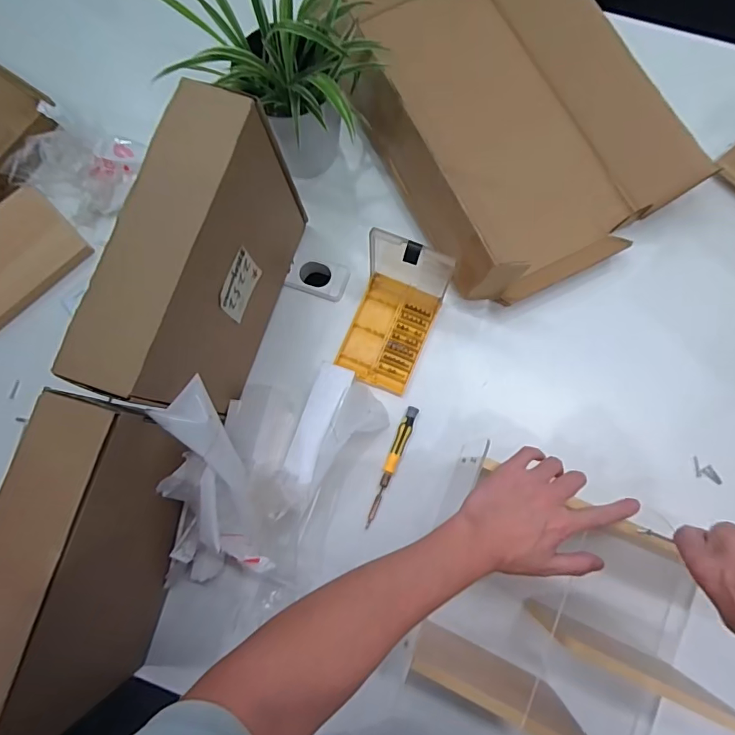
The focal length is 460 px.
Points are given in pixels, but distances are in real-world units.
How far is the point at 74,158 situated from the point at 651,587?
1044 millimetres

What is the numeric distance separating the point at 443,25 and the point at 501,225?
0.40 metres

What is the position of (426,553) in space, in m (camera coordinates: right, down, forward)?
(0.054, 0.168, 0.419)

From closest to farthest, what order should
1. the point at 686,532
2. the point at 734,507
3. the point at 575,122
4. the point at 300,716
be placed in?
the point at 300,716
the point at 686,532
the point at 734,507
the point at 575,122

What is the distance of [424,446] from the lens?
0.67 m

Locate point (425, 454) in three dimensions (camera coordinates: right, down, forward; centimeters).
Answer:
(8.3, 12.5, 67.0)

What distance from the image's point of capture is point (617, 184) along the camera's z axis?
70.8 cm

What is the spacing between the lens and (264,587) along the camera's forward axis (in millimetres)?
645

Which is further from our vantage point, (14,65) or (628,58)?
(14,65)

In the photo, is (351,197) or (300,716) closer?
(300,716)

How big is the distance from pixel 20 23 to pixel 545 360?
1.01m

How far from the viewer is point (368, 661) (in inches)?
13.81

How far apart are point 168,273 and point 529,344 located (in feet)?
1.66

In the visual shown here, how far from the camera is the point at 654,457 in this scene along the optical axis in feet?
2.15

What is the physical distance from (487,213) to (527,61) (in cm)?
26.2

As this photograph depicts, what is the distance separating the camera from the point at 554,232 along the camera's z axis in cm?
72.1

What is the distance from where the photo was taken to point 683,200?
27.44 inches

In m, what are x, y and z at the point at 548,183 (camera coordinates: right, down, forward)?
(0.282, -0.287, 0.721)

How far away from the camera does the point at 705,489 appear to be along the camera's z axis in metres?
0.64

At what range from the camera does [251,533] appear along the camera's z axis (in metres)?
0.58

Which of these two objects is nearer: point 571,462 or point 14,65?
point 571,462

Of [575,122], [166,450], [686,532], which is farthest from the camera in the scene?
[575,122]

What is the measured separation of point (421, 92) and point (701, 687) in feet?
3.06
